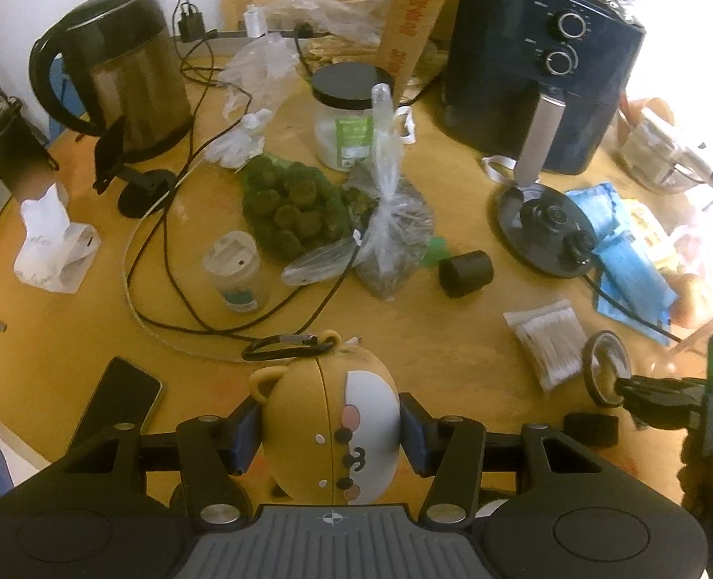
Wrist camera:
### Which is closer to the camera if you compare the kettle and the spot at 26,390? Tell me briefly.
The spot at 26,390 sits closer.

### Give the pixel coordinates of a small black block.
591,430

### At which pixel can you see a yellow bear-shaped case, and how far away, in cm?
332,433, 11.5 cm

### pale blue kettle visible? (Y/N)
N

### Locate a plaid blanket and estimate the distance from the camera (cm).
I can't answer that: there isn't a plaid blanket in the photo.

